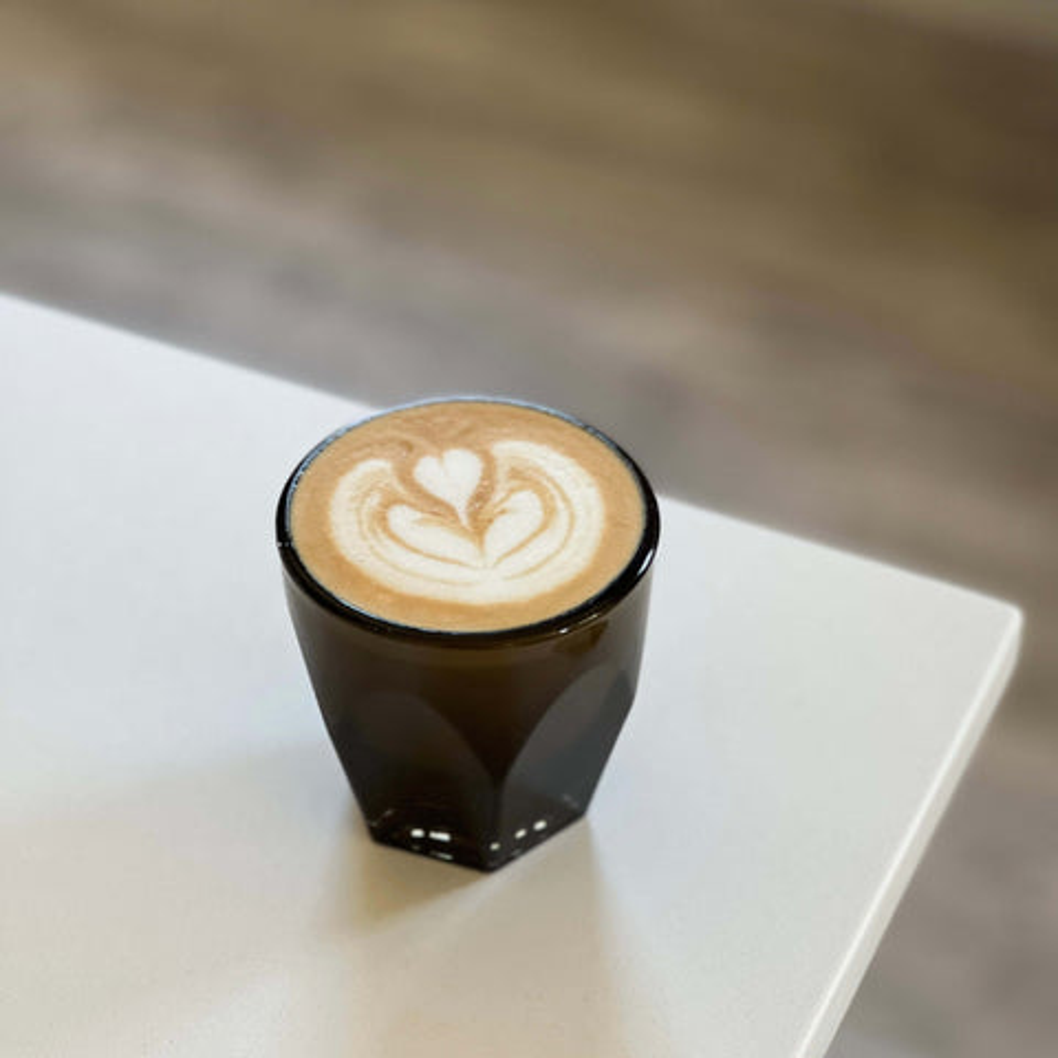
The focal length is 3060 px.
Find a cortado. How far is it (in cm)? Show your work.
Location: (466, 514)
Edge pixels: (289, 523), (642, 510)
Size in pixels = √((642 - 289)² + (523 - 510)²) = 353 px
Real size ≈ 7.5 cm
Depth = focal length × real size / size in pixels = 3060 × 7.5 / 353 = 65.0 cm
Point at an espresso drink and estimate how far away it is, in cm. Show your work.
Location: (468, 616)
Edge pixels: (459, 400), (481, 867)
Size in pixels = √((481 - 459)² + (867 - 400)²) = 468 px
Real size ≈ 9.9 cm
Depth = focal length × real size / size in pixels = 3060 × 9.9 / 468 = 64.7 cm
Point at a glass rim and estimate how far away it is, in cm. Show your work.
Location: (474, 633)
Edge pixels: (281, 549), (655, 554)
Size in pixels = √((655 - 281)² + (554 - 549)²) = 374 px
Real size ≈ 7.7 cm
Depth = focal length × real size / size in pixels = 3060 × 7.7 / 374 = 63.0 cm
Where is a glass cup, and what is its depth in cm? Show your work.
Location: (474, 704)
Edge pixels: (320, 708), (633, 695)
Size in pixels = √((633 - 320)² + (708 - 695)²) = 313 px
Real size ≈ 6.6 cm
Depth = focal length × real size / size in pixels = 3060 × 6.6 / 313 = 64.5 cm
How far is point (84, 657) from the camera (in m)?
0.731
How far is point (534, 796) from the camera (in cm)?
67.1
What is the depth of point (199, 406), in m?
0.821
